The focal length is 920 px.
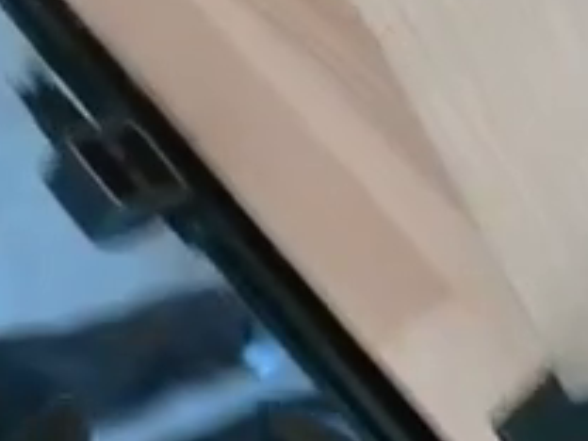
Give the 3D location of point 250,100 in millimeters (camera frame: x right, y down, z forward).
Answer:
(-20, -50, 393)

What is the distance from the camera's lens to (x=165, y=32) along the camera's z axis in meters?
0.407

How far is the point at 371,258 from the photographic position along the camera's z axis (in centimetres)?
38.2

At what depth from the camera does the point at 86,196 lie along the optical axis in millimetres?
371

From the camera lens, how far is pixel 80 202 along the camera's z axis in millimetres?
373

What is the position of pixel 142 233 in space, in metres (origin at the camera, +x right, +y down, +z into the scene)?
(-0.065, 0.005, 0.388)

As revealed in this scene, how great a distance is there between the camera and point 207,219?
40.9cm

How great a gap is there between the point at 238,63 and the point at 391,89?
67 millimetres

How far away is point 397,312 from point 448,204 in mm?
49

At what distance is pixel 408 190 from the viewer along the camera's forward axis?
368mm

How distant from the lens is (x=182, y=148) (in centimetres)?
41.4

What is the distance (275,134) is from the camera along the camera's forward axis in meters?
0.390

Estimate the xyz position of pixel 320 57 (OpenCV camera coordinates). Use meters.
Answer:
(0.008, -0.063, 0.373)

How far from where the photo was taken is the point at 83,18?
0.429 metres

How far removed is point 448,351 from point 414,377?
0.019m
